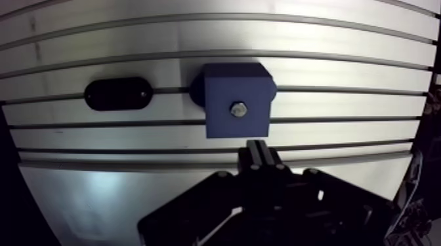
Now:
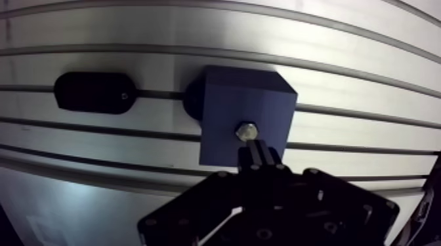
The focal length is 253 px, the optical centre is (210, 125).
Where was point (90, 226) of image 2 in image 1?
[120, 210]
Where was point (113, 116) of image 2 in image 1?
[135, 111]
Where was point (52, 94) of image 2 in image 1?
[83, 99]
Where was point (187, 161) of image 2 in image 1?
[197, 141]
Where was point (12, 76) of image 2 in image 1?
[44, 88]
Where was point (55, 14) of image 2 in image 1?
[78, 35]
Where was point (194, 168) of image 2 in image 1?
[204, 147]
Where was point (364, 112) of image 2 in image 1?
[341, 87]
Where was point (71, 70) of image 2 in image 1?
[98, 79]
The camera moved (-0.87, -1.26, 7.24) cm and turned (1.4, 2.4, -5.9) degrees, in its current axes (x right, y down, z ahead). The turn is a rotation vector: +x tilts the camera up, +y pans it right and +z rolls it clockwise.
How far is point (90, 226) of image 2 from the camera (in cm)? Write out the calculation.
Match in image 1: (120, 210)
Lens distortion: too large to triangulate
Depth by eye ~ 35.2 cm
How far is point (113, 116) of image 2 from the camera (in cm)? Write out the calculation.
Match in image 1: (135, 111)
Lens distortion: too large to triangulate
Depth by eye ~ 27.8 cm
